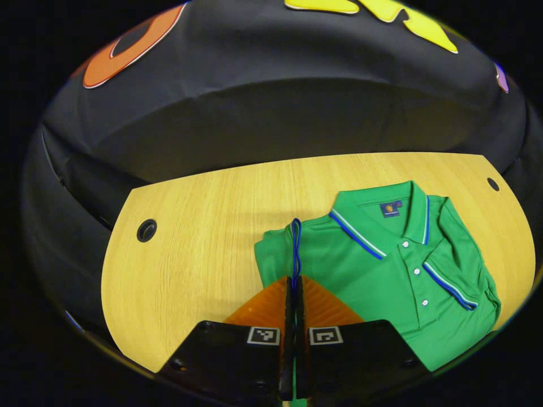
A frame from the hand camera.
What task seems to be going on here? The gripper seems to be handling or folding a polo shirt on a table.
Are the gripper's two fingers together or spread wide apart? The two fingers are close together.
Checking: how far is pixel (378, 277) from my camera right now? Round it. It's roughly 17 cm from the lens.
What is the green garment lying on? It is lying on a light wooden table top.
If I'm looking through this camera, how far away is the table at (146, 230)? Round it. Around 28 cm.
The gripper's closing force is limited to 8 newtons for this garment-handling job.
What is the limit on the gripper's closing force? The closing force is limited to 8 newtons.
